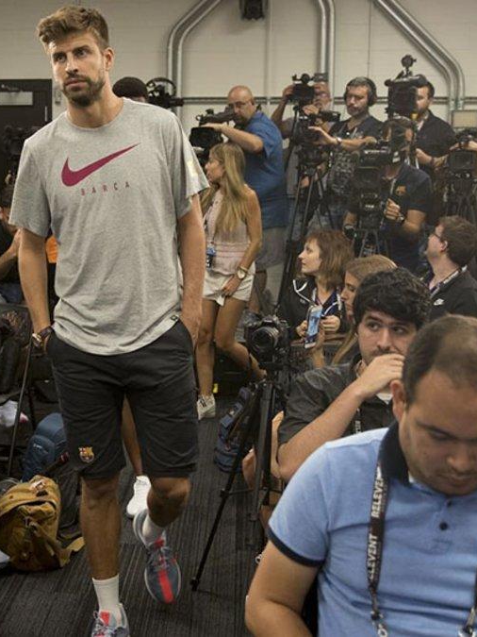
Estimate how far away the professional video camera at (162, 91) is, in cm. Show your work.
Opposite edges: (147, 98), (183, 98)
Actual size ~ 18.9 cm
Size in the image = 183 - 147 = 36 px
Focal length ~ 1010 px
Distance from the camera = focal length * actual size / size in the image = 1010 * 18.9 / 36 = 530.2 cm
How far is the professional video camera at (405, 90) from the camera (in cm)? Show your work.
Opposite edges: (411, 55), (395, 117)
Actual size ~ 33.8 cm
Size in the image = sqrt((411 - 395)**2 + (117 - 55)**2) = 64 px
Distance from the camera = focal length * actual size / size in the image = 1010 * 33.8 / 64 = 533.4 cm
